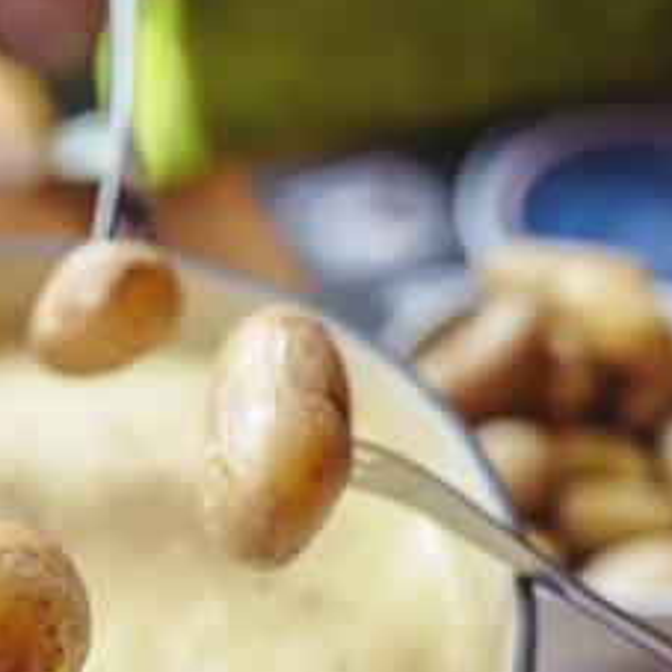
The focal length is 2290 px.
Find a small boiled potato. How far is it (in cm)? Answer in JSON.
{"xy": [273, 436], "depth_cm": 47.2}
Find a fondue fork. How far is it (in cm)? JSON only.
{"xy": [626, 623], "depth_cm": 48.6}
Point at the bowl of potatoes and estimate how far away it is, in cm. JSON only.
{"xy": [640, 448], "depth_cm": 75.0}
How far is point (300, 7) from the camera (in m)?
0.929
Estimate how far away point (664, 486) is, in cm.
73.5
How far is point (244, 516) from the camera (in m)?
0.476
